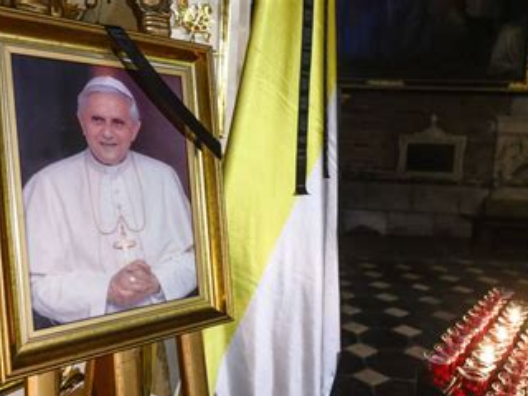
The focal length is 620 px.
In this image, the depth of the black mourning ribbon @ (160, 91) is roughly 1.4 m.
The range from the camera to the point at (66, 43) is 1.3 m.
The point at (91, 68) lies at roughly 1.4 m from the camera.
The estimated depth of the point at (254, 207) from the camera is 2.1 m.
As the crow flies, the point at (66, 43) to the point at (83, 174) is 0.3 m.
As far as I can tell, the point at (83, 174) is 1.4 m from the camera.
The actual distance between the point at (254, 207) and the black mourning ribbon @ (160, 91) is close to 0.7 m.
